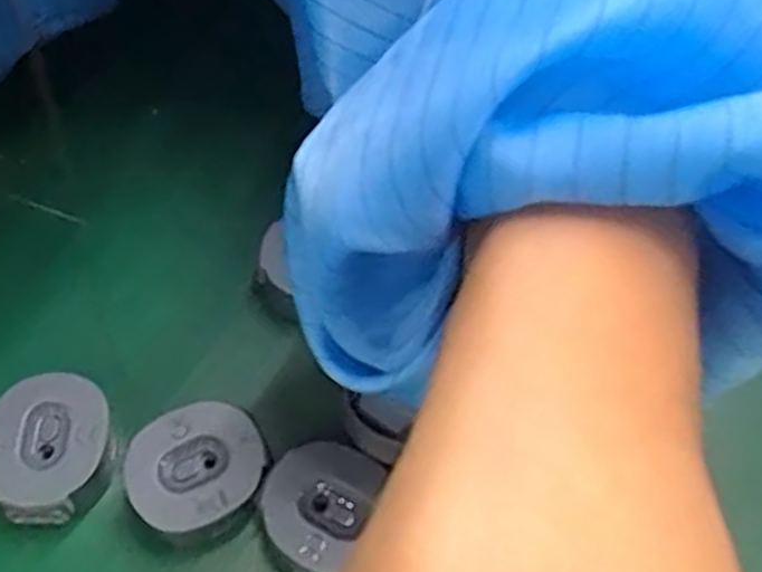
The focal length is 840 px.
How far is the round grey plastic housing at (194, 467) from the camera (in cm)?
17.7
